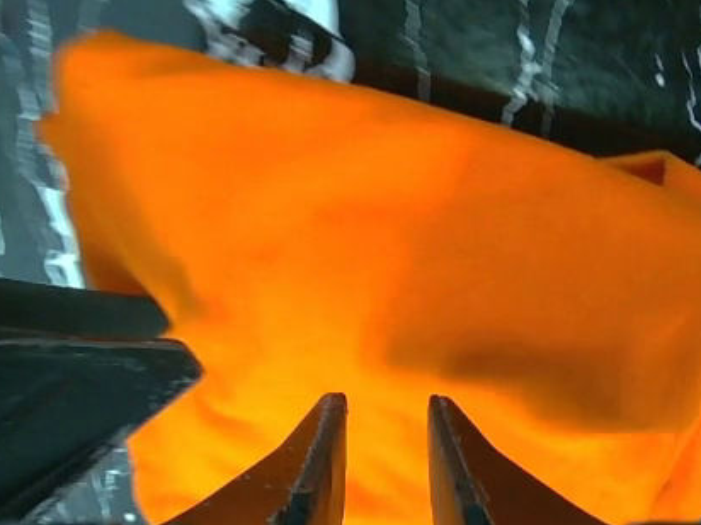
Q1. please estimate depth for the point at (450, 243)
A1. The point at (450, 243) is at a depth of 15.3 cm.

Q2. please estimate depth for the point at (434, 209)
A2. The point at (434, 209) is at a depth of 15.4 cm.

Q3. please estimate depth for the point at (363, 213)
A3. The point at (363, 213) is at a depth of 16.4 cm.

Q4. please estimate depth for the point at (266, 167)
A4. The point at (266, 167) is at a depth of 17.5 cm.

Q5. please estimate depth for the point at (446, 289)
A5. The point at (446, 289) is at a depth of 15.6 cm.

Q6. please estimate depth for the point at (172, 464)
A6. The point at (172, 464) is at a depth of 24.4 cm.

